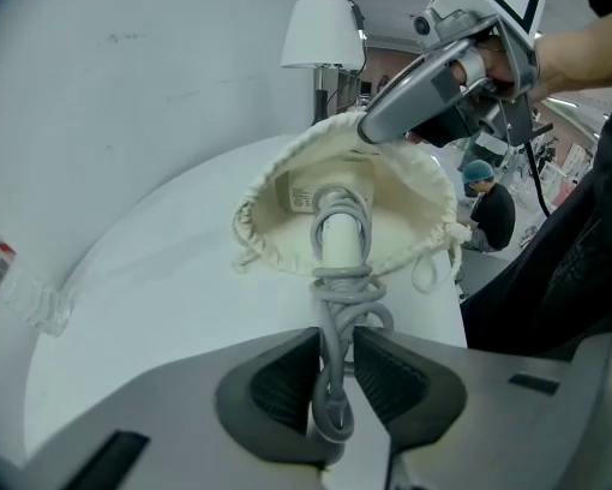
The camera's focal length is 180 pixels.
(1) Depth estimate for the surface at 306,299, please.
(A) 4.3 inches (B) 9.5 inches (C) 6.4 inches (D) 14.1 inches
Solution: C
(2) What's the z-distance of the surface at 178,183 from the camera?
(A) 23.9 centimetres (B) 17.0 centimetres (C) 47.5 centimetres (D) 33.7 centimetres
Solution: D
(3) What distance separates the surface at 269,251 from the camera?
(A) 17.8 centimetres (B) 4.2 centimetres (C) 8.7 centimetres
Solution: A
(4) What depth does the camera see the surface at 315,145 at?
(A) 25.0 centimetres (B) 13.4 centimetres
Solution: B
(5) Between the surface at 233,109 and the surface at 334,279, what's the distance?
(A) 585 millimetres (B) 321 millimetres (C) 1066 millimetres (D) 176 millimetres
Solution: A
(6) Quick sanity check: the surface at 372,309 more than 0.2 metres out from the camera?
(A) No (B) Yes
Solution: A
